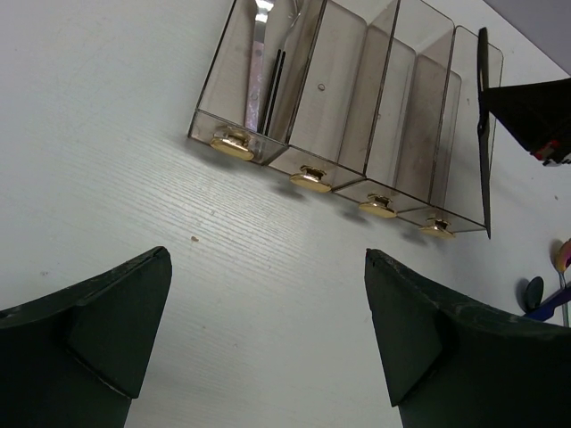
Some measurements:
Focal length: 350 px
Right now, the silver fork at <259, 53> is 11 inches from the gripper tips.
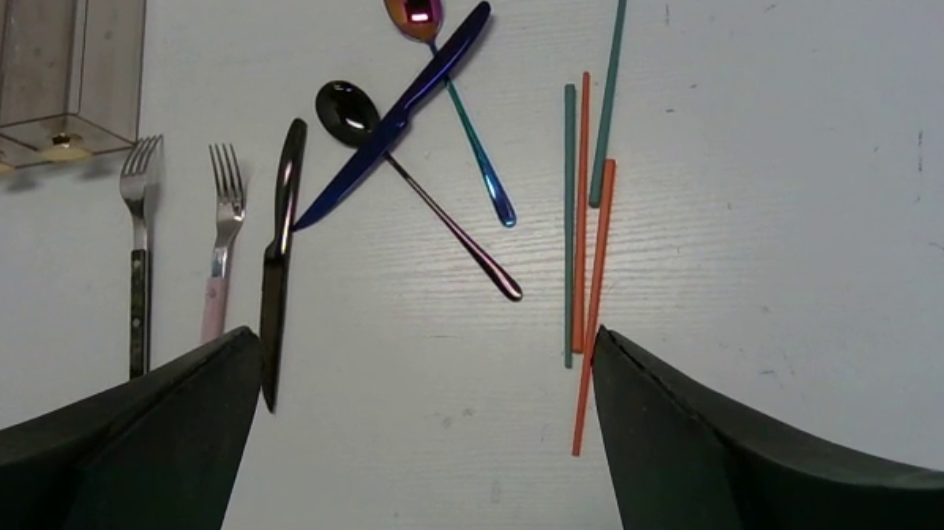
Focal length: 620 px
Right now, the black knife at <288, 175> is 14 inches from the gripper tips.
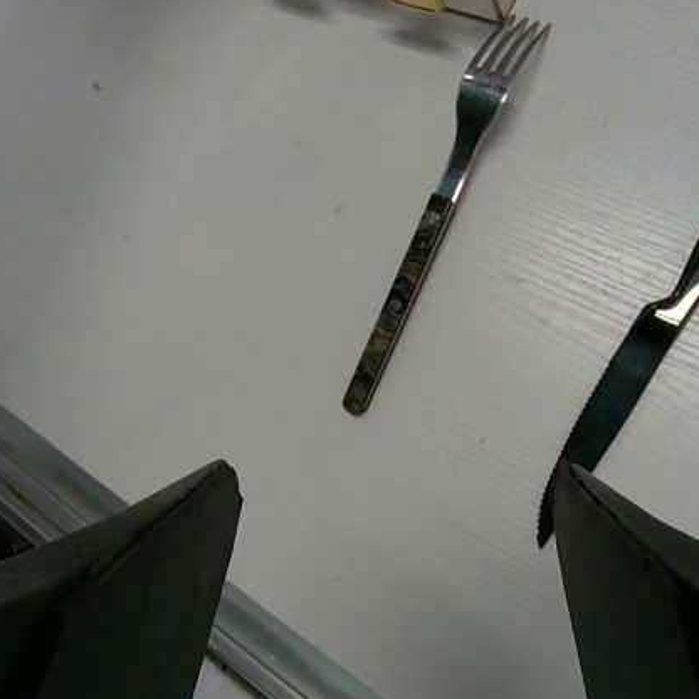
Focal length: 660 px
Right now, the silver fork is 9 inches from the gripper tips.
